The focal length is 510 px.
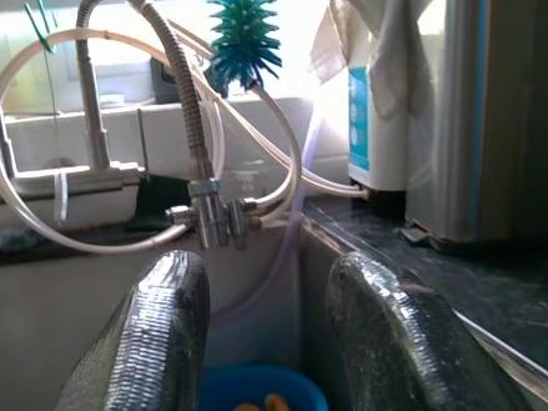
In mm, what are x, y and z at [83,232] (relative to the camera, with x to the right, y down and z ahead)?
(-208, 30, 524)

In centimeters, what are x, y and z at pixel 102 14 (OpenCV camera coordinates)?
(-16.9, -18.9, 48.7)

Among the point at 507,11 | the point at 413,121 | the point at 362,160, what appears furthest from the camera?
the point at 362,160

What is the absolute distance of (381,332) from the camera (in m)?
0.07

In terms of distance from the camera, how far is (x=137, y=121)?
531mm

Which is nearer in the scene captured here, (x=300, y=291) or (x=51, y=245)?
(x=51, y=245)

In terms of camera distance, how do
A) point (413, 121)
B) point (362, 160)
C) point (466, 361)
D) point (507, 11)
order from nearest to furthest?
1. point (466, 361)
2. point (507, 11)
3. point (413, 121)
4. point (362, 160)

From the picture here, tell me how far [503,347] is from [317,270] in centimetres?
25.2

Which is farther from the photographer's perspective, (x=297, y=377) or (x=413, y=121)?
(x=297, y=377)

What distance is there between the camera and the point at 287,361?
23.28 inches

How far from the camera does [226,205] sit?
1.258ft

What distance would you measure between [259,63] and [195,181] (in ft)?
0.35

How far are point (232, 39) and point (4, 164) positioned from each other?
26.7cm

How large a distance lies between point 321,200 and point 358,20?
0.665 ft

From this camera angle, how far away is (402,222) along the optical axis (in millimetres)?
499

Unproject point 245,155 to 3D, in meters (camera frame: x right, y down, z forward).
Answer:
(-0.033, -0.056, 0.557)

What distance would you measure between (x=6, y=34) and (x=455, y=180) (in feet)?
1.50

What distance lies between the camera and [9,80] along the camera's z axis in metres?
0.47

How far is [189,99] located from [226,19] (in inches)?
2.82

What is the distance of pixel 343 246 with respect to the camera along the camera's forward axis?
456 millimetres

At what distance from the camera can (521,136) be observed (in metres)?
0.39

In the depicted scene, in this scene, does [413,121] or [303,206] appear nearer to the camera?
[413,121]

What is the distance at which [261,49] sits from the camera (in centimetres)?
39.1
